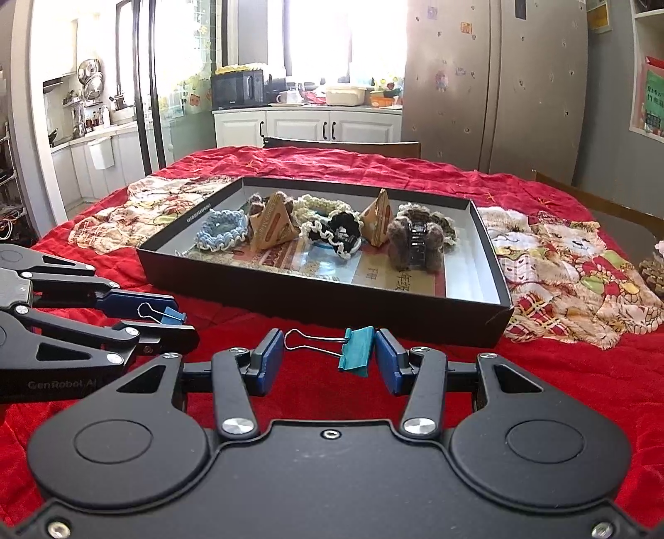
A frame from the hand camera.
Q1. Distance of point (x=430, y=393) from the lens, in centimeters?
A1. Roughly 6.9 centimetres from the viewpoint.

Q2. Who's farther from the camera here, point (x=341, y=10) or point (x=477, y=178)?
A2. Point (x=341, y=10) is further.

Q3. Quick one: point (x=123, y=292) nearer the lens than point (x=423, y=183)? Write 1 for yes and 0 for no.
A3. 1

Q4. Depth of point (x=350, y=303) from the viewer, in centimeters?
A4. Roughly 20.9 centimetres.

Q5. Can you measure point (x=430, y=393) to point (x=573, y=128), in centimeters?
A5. Around 159.9 centimetres.

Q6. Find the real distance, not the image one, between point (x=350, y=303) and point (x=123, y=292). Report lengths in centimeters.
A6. That's roughly 15.1 centimetres.

